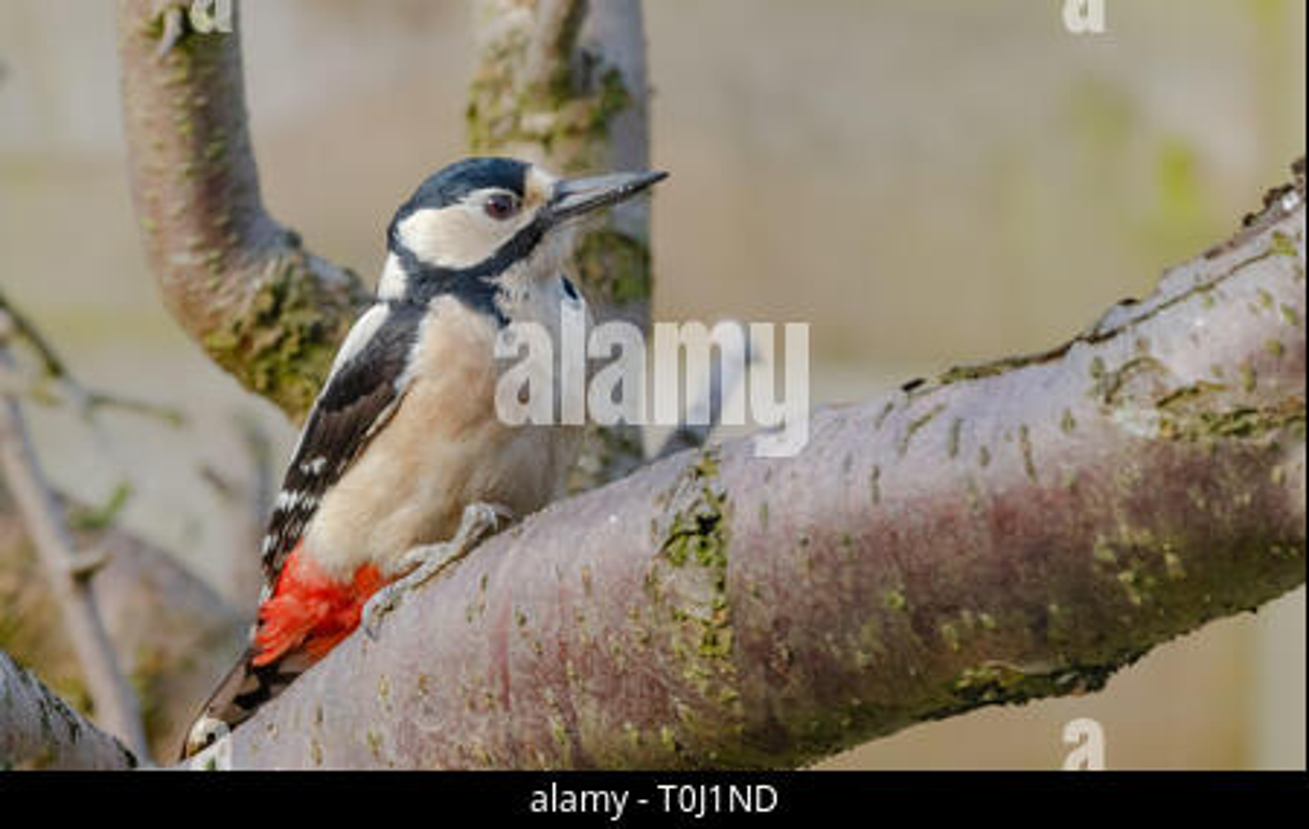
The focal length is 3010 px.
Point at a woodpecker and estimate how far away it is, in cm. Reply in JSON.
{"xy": [417, 420], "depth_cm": 70.1}
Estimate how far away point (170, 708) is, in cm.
91.2
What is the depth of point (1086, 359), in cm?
48.2
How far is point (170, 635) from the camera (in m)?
0.905
